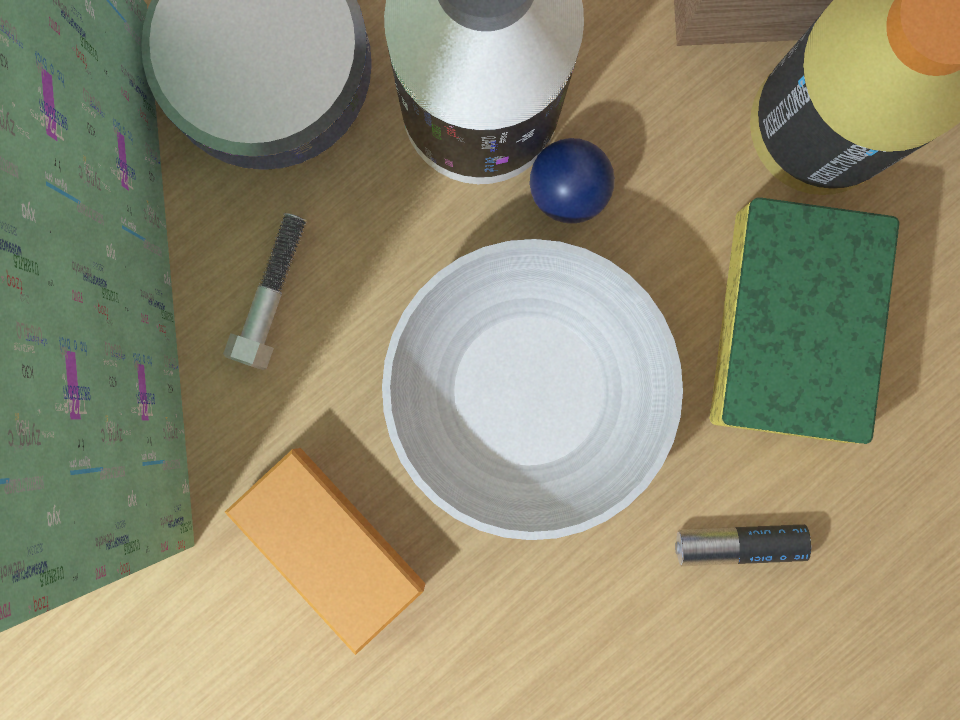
Relative to the camera, the block at pixel (326,549) sits at a depth of 0.493 m.
Going straight from the battery at pixel (743,545) to the block at pixel (326,549) covers 0.160 m.
Seen from the camera, the bolt at pixel (266,299) lies at a depth of 0.512 m.
Point (405,360) sits 0.498 m from the camera.
Point (951,124) lies at roughly 0.429 m from the camera.
The bowl at pixel (532,389) appears at a camera distance of 0.520 m.
